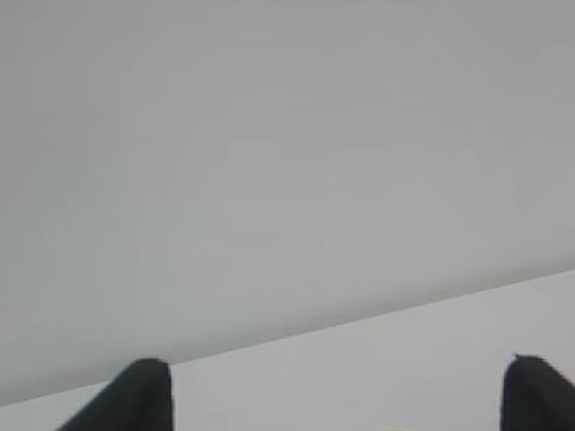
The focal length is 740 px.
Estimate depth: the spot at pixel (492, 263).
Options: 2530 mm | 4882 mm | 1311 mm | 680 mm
680 mm
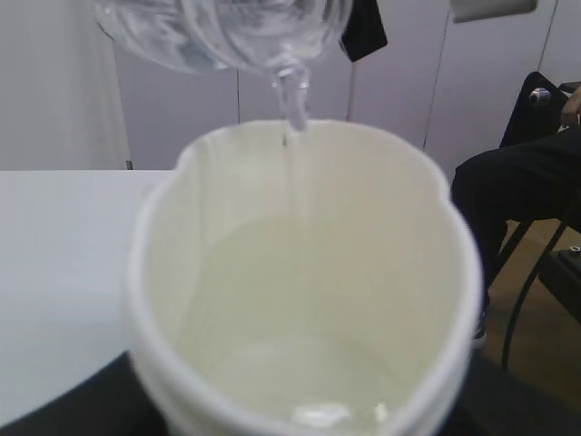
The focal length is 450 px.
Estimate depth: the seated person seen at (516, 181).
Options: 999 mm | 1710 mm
999 mm
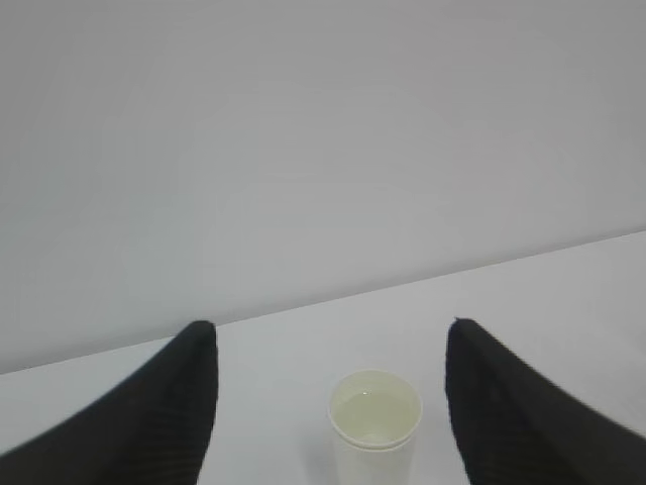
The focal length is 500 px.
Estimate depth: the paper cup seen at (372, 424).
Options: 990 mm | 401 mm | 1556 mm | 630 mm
401 mm
